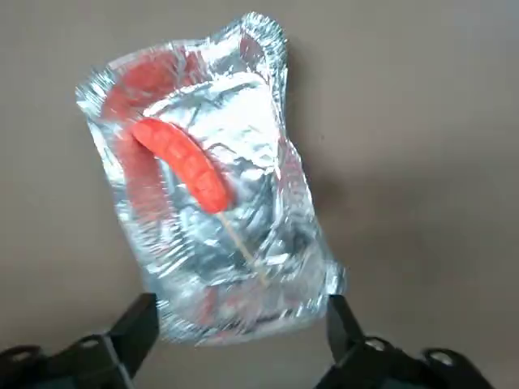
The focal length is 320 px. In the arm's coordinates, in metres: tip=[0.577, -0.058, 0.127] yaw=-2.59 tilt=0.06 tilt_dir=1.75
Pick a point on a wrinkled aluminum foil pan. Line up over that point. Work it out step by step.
Wrinkled aluminum foil pan: pixel (268, 267)
Spot straight below the gripper: (256, 232)
Offset right in the image ≈ 0.009 m
Offset up in the image ≈ -0.030 m
Image right, in the arm's axes = (cos(yaw), sin(yaw)) = (cos(-2.59), sin(-2.59)) = (-0.852, -0.524)
Image up, in the arm's axes = (-sin(yaw), cos(yaw)) = (0.524, -0.852)
Move = offset right * image right + offset up * image up = 0.009 * (-0.852, -0.524) + (-0.030) * (0.524, -0.852) = (-0.023, 0.021) m
Target = tip + move = (0.577, -0.058) + (-0.023, 0.021) = (0.554, -0.037) m
Length of the move = sqrt((-0.023)^2 + 0.021^2) = 0.031 m
Lined up before the move (within 0.02 m)? 0.031 >= 0.02, so no
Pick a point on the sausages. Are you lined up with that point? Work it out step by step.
Sausages: pixel (182, 162)
Spot straight below the gripper: (256, 232)
Offset right in the image ≈ -0.060 m
Offset up in the image ≈ 0.061 m
Image right, in the arm's axes = (cos(yaw), sin(yaw)) = (cos(-2.59), sin(-2.59)) = (-0.852, -0.524)
Image up, in the arm's axes = (-sin(yaw), cos(yaw)) = (0.524, -0.852)
Move = offset right * image right + offset up * image up = -0.060 * (-0.852, -0.524) + 0.061 * (0.524, -0.852) = (0.083, -0.021) m
Target = tip + move = (0.577, -0.058) + (0.083, -0.021) = (0.660, -0.079) m
Length of the move = sqrt(0.083^2 + (-0.021)^2) = 0.086 m
Lined up (within 0.02 m)? 0.086 >= 0.02, so no
